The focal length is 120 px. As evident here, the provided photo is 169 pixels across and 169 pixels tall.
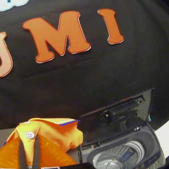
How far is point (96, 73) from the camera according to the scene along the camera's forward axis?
0.828 m

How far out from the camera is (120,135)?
19.88 inches

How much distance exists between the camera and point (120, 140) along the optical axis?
1.632 feet

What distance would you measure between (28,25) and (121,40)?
65.1 centimetres

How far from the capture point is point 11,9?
488mm

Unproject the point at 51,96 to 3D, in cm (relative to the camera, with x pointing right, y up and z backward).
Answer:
(-22.4, -9.4, -78.6)

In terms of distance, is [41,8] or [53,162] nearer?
[53,162]

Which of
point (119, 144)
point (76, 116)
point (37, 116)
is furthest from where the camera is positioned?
point (76, 116)

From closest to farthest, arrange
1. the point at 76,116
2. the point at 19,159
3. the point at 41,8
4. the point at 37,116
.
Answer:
the point at 19,159 < the point at 41,8 < the point at 37,116 < the point at 76,116

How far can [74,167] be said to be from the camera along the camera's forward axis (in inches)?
2.78

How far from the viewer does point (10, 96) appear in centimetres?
69.0

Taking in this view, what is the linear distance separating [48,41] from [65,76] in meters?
0.275

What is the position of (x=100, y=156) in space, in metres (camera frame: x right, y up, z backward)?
(0.123, -0.366, -0.462)

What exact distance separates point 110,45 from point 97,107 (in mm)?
531

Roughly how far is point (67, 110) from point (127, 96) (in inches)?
22.07

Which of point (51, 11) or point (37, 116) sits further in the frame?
point (37, 116)

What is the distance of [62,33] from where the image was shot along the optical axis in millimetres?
651

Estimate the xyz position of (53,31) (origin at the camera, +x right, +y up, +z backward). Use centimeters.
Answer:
(-15.0, 35.8, -63.0)

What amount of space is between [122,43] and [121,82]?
33.4 cm

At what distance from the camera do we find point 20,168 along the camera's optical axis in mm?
60

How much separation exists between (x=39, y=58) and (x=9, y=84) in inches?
11.40

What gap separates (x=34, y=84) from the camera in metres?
0.713

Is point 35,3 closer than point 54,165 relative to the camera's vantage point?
No
